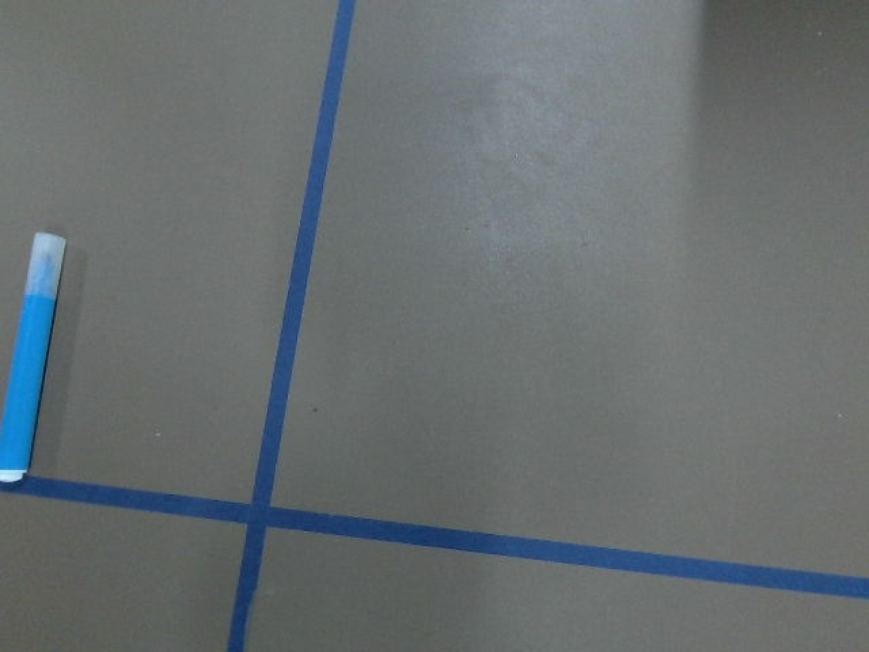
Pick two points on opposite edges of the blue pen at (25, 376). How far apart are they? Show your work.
Actual size ≈ 13.3 cm
Edges: (9, 481), (49, 234)
Size in the image = √((49 − 9)² + (481 − 234)²) = 250 px
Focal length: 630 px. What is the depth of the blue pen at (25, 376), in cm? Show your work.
Distance = focal length × actual size ÷ size in the image = 630 × 13.3 ÷ 250 = 33.5 cm
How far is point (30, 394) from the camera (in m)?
0.333
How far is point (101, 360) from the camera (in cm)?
34.5
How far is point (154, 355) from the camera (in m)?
0.345
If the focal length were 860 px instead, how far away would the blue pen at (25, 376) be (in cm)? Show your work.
Distance = focal length × actual size ÷ size in the image = 860 × 13.3 ÷ 250 = 45.8 cm
